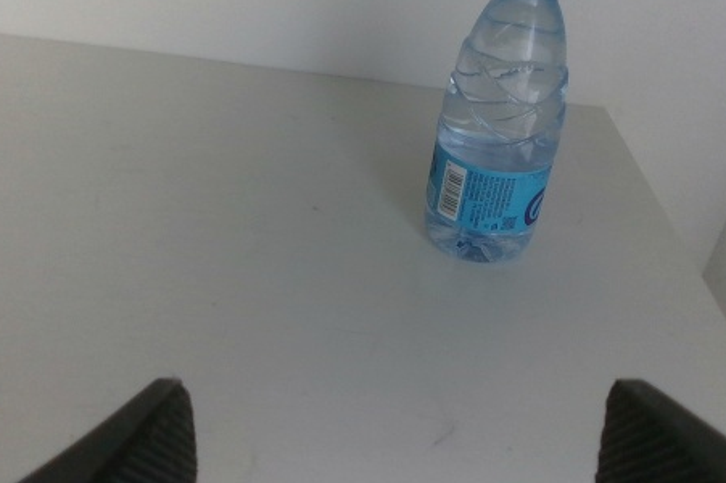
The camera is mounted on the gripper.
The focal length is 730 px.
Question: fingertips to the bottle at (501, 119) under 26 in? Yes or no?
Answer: yes

